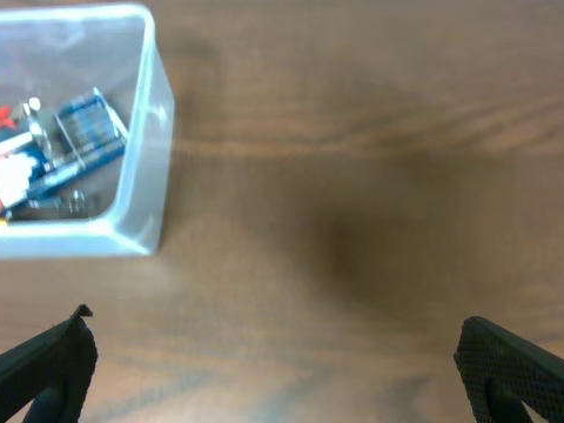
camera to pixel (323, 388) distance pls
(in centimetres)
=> 27.2 cm.
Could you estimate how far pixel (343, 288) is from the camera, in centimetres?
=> 29.9 cm.
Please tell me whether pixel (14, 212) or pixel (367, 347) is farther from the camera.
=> Pixel (14, 212).
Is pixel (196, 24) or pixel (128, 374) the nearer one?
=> Pixel (128, 374).
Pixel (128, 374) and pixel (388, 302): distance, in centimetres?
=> 20.2 cm.
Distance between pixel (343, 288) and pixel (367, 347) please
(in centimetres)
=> 4.6 cm.
